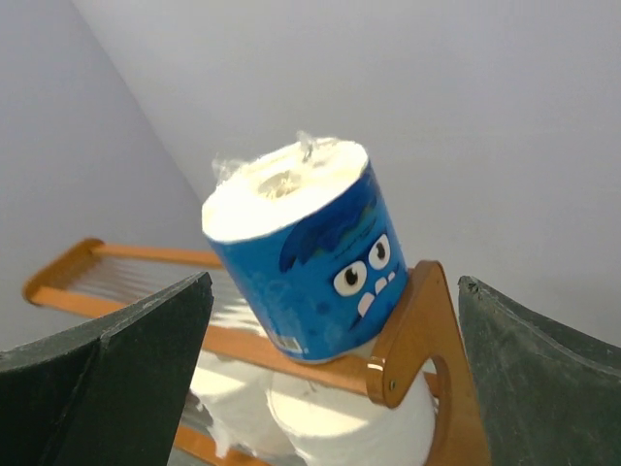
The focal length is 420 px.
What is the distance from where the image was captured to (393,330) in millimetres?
246

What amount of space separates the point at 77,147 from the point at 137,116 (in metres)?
0.127

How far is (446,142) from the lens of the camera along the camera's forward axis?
467 mm

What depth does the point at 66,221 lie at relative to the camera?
77.7cm

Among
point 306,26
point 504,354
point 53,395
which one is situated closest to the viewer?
point 53,395

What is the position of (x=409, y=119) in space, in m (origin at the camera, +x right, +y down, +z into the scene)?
(0.116, -0.132, 0.481)

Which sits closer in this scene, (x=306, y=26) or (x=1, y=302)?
(x=306, y=26)

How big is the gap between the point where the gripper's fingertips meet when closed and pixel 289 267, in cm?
7.5

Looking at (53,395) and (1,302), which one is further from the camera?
(1,302)

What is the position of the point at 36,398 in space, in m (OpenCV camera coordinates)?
(-0.044, 0.027, 0.072)

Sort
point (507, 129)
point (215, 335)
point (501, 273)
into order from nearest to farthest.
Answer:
point (215, 335) < point (507, 129) < point (501, 273)

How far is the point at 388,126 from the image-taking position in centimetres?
50.6

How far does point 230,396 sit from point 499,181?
35.1cm

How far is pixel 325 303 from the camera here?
0.236m

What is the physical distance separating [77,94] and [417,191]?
621mm

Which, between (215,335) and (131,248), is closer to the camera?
(215,335)

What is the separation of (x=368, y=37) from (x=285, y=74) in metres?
0.145

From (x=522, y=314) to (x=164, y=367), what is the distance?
94mm

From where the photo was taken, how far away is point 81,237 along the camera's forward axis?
2.614 feet

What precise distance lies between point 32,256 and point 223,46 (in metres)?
0.481

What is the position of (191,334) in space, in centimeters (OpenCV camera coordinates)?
(-3.7, 3.2, 13.5)

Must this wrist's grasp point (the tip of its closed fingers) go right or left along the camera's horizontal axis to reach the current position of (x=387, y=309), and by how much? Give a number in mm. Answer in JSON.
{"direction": "right", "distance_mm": 40}

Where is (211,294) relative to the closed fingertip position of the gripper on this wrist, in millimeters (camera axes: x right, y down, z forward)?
(-43, 4, 5)

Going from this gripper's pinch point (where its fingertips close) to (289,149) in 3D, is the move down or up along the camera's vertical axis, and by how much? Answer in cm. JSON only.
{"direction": "up", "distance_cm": 7.4}

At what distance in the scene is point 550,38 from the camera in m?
0.338

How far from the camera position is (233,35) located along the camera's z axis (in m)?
0.577

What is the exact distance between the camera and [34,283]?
1.741 feet
